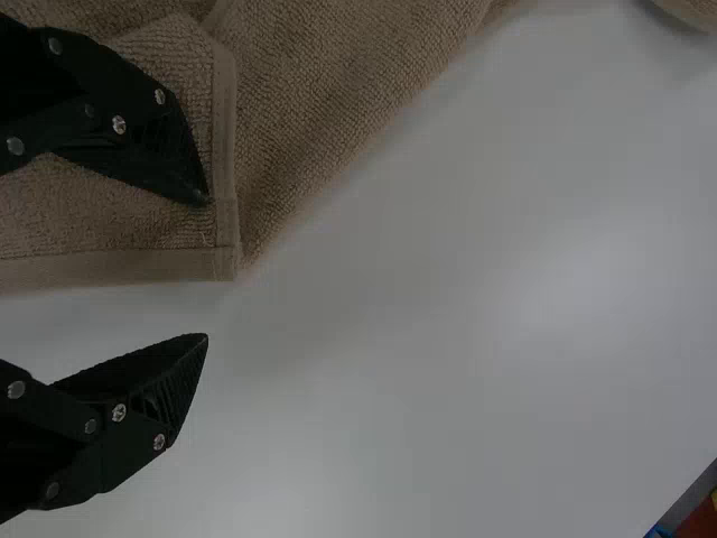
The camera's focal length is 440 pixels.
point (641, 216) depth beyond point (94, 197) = 12.6 cm.
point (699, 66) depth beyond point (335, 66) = 10.0 cm.
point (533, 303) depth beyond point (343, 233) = 5.3 cm.
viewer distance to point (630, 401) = 32.5 cm.
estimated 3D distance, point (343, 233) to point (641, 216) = 21.5 cm.
